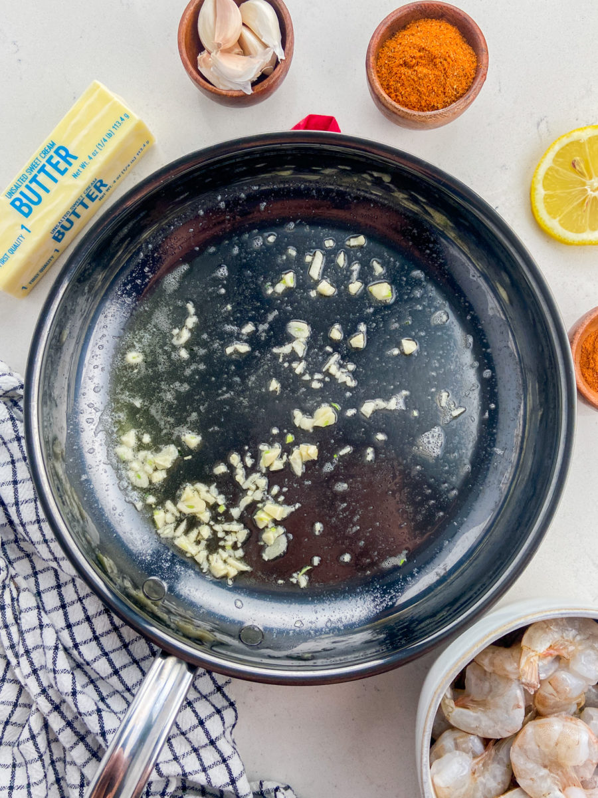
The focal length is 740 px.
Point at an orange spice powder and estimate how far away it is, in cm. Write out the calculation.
Location: (426, 65)
Opposite edges: (378, 76), (474, 54)
Span in the image = sqrt((474 - 378)^2 + (76 - 54)^2) = 98 px
True span: about 5.5 cm
Distance = focal length * true span / span in the image = 740 * 5.5 / 98 = 41.5 cm
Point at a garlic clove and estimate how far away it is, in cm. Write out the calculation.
Location: (232, 68)
Opposite edges: (199, 69), (262, 68)
Span in the image = sqrt((262 - 199)^2 + (69 - 68)^2) = 63 px
True span: about 3.4 cm
Distance = focal length * true span / span in the image = 740 * 3.4 / 63 = 39.9 cm
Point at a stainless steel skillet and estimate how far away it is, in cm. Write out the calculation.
Location: (437, 545)
Opposite edges: (131, 789), (432, 167)
Span in the image = sqrt((432 - 131)^2 + (789 - 167)^2) = 691 px
True span: about 41.0 cm
Distance = focal length * true span / span in the image = 740 * 41.0 / 691 = 43.9 cm
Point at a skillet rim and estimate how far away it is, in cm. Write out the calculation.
Location: (303, 669)
Opposite edges: (127, 622), (474, 195)
Span in the image = sqrt((474 - 127)^2 + (622 - 195)^2) = 550 px
True span: about 29.8 cm
Distance = focal length * true span / span in the image = 740 * 29.8 / 550 = 40.1 cm
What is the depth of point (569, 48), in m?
0.449
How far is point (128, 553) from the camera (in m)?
0.443
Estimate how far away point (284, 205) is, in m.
0.445
